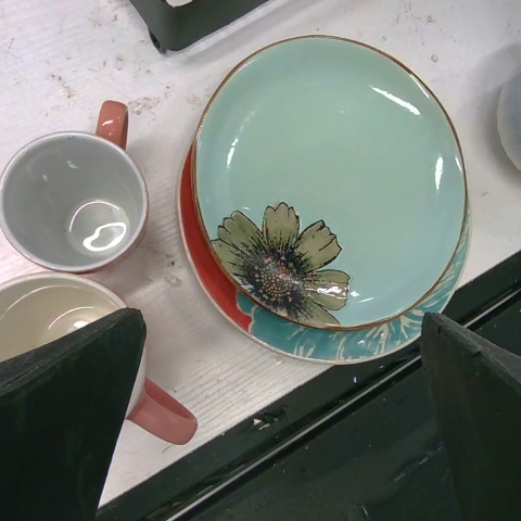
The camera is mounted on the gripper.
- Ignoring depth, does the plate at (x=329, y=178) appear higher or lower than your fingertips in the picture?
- higher
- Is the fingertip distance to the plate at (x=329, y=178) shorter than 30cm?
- yes
